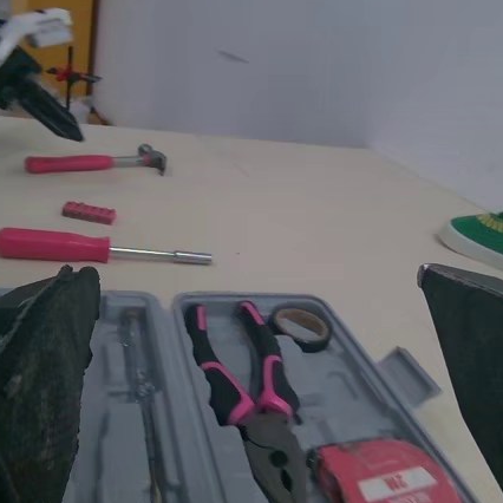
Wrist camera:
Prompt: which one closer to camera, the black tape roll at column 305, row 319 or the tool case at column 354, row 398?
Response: That would be the tool case.

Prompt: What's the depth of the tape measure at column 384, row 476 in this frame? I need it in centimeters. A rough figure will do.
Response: The camera is 21 cm from the tape measure at column 384, row 476.

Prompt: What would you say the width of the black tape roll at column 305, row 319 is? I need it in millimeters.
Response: Looks like 42 mm.

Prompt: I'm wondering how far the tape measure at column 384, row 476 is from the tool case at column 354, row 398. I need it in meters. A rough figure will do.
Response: roughly 0.06 m

